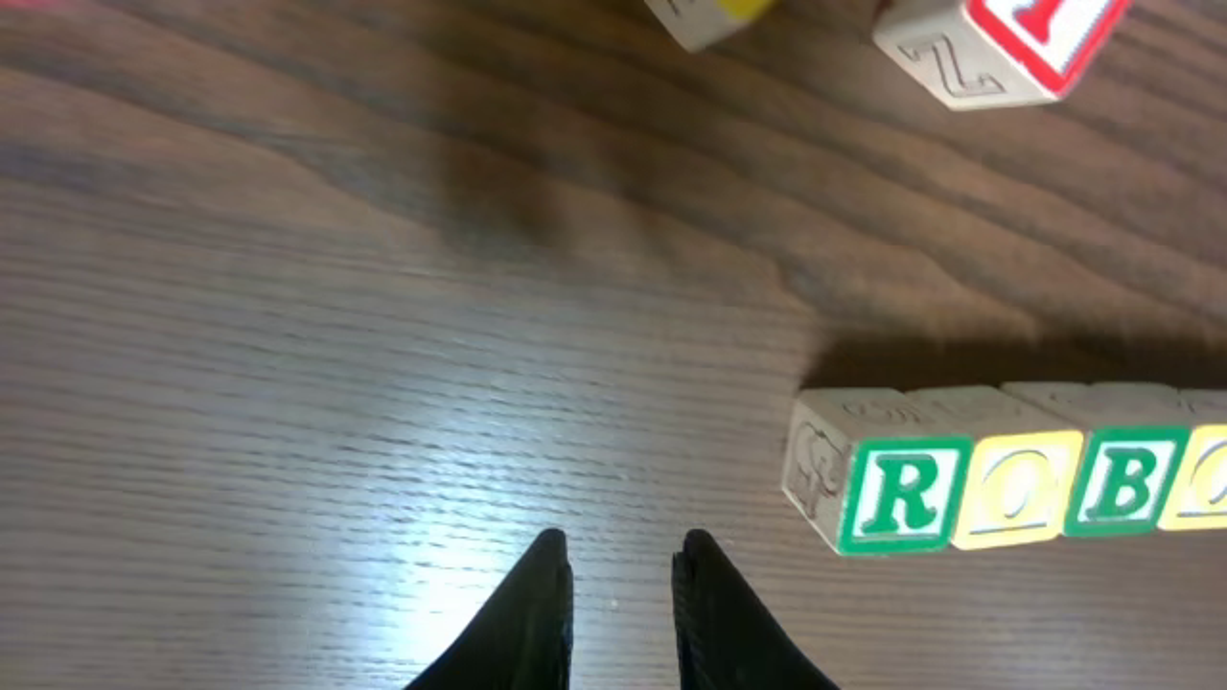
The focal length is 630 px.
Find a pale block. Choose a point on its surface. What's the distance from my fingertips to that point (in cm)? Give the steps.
Where the fingertips would meet: at (611, 566), depth ≈ 9.5 cm
Pale block: at (1028, 443), depth ≈ 14.3 cm
Ahead = object depth - fingertip depth = 14.3 - 9.5 = 4.8 cm
Right of the fingertips ≈ 9.6 cm
Down from the fingertips ≈ -1.1 cm
Straight-line distance = √(ahead² + right² + down²) = √(4.8² + 9.6² + (-1.1)²) = 10.8 cm
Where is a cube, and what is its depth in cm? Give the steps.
Location: (875, 459)
Edge pixels: (785, 472), (965, 472)
Apparent size = 965 - 785 = 180 px
Real size ≈ 4.2 cm
Distance from the camera = focal length · real size / apparent size = 630 · 4.2 / 180 = 14.7 cm
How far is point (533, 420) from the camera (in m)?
0.15
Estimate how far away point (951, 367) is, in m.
0.17
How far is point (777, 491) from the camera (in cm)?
17.0
